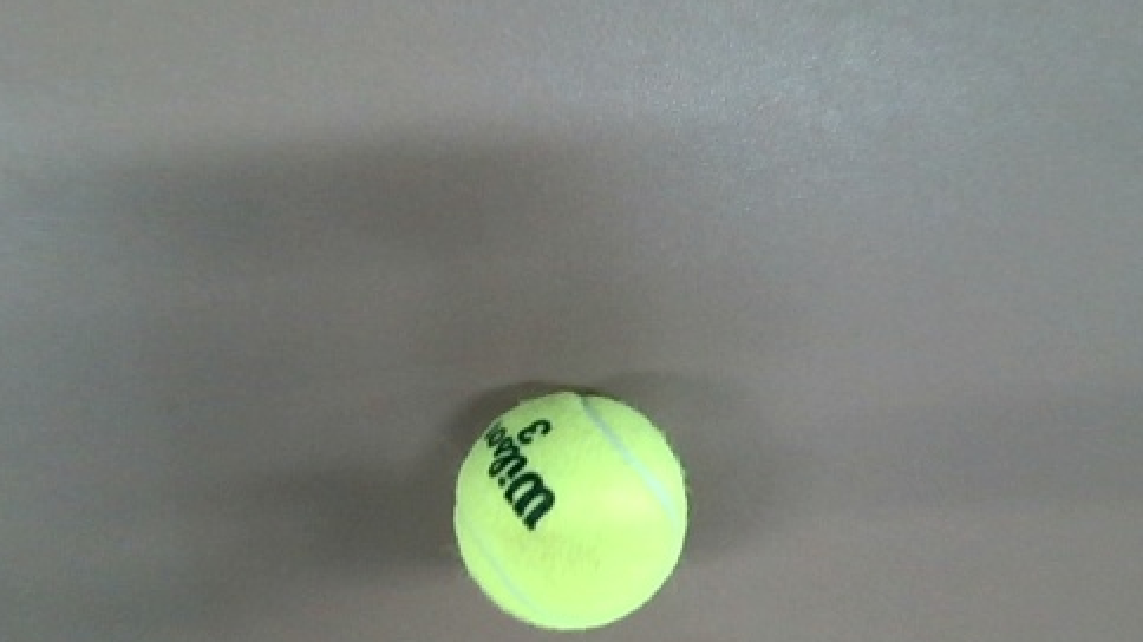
> Tell me the distance between the camera and the yellow-green tennis ball at (572,485).
around 9.4 inches
> Check whether the width of the yellow-green tennis ball at (572,485) is under 6 inches. Answer yes or no.
yes
